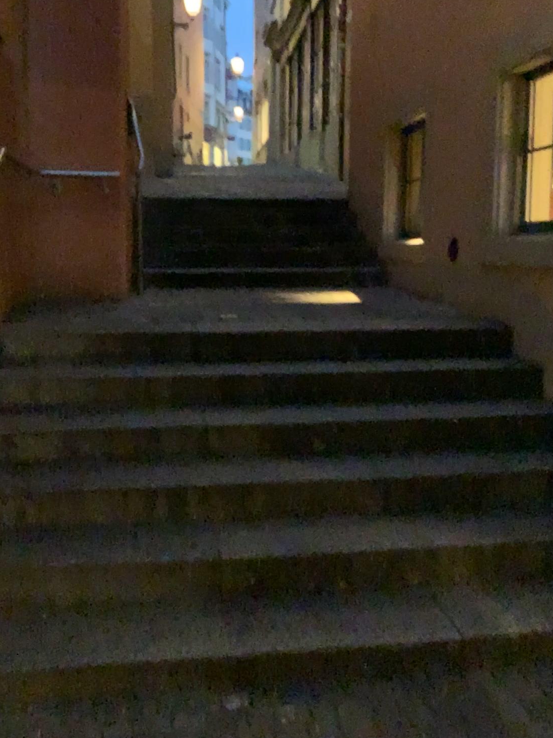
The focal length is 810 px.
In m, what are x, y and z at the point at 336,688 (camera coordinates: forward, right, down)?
(2.63, 0.19, 1.01)

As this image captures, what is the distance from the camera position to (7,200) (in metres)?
4.20

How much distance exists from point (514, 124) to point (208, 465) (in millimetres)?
2643

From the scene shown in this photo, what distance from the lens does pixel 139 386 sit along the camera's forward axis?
3.81 m

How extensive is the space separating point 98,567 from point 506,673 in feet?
4.59

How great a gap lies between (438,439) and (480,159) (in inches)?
78.0

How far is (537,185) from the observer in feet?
14.0

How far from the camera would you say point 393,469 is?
3399 millimetres

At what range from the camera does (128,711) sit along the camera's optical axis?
243cm

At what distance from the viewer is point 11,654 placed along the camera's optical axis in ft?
8.32

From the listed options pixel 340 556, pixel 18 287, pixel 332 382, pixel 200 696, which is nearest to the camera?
pixel 200 696

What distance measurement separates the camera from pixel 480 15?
4649mm

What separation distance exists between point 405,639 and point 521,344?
2.15 m

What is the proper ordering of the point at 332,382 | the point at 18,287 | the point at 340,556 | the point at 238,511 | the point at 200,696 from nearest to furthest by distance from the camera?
the point at 200,696 < the point at 340,556 < the point at 238,511 < the point at 332,382 < the point at 18,287

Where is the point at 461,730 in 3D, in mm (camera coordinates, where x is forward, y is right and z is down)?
(2416, 533, 1040)

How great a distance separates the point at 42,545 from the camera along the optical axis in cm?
291

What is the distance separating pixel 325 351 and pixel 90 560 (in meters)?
1.84

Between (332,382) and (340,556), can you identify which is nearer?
(340,556)

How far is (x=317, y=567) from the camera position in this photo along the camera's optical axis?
2953mm

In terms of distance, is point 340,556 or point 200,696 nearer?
point 200,696

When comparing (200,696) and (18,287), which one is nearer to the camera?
(200,696)

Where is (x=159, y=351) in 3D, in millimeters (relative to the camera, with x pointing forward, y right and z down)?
(4119, -600, -87)

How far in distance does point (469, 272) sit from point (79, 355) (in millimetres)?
2399
